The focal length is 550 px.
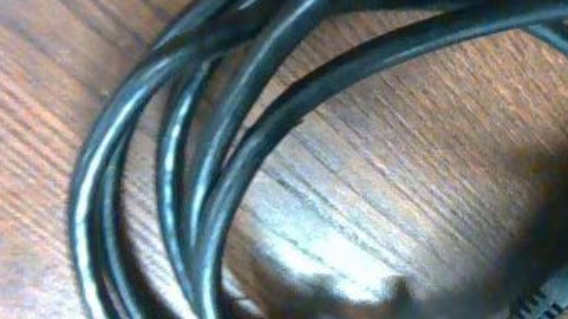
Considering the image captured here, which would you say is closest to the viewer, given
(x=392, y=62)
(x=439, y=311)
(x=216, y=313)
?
(x=392, y=62)

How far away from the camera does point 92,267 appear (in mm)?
127

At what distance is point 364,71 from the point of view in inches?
3.96

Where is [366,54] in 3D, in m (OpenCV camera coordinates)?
(0.015, -0.019, 0.099)

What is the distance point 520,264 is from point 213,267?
80mm

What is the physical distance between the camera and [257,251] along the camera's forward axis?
0.437ft

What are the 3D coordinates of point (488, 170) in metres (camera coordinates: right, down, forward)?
(0.049, 0.003, 0.127)

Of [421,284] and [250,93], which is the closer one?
[250,93]

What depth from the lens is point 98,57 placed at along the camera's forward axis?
0.372ft

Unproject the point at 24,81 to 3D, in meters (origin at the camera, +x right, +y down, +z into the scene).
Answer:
(-0.050, -0.016, 0.115)

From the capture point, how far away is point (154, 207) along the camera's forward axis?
12.8 cm

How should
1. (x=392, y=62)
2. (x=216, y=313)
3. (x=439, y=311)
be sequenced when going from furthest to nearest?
(x=439, y=311) → (x=216, y=313) → (x=392, y=62)

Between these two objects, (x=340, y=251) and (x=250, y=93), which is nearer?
(x=250, y=93)

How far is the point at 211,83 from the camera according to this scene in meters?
0.114

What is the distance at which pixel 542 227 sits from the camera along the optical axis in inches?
5.28

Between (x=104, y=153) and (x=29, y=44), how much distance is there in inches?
0.99

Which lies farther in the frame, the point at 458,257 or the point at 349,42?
the point at 458,257

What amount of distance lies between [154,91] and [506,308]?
0.106 m

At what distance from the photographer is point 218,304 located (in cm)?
12.0

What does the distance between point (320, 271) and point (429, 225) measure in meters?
0.029

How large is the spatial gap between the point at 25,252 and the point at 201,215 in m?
0.045

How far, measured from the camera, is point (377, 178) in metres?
0.127

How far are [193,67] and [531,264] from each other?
9.9 centimetres
